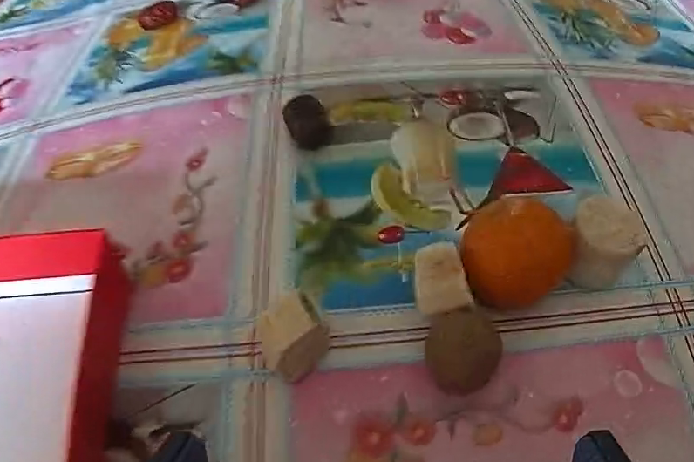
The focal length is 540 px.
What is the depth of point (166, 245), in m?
0.191
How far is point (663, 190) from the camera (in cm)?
20.6
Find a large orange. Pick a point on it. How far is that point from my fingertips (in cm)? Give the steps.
Where the fingertips would meet: at (386, 437), depth ≈ 13.1 cm
Large orange: at (516, 244), depth ≈ 15.3 cm
Ahead = object depth - fingertip depth = 15.3 - 13.1 = 2.2 cm
Right of the fingertips ≈ 3.8 cm
Down from the fingertips ≈ -5.0 cm
Straight-line distance = √(ahead² + right² + down²) = √(2.2² + 3.8² + (-5.0)²) = 6.7 cm
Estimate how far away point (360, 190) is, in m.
0.205
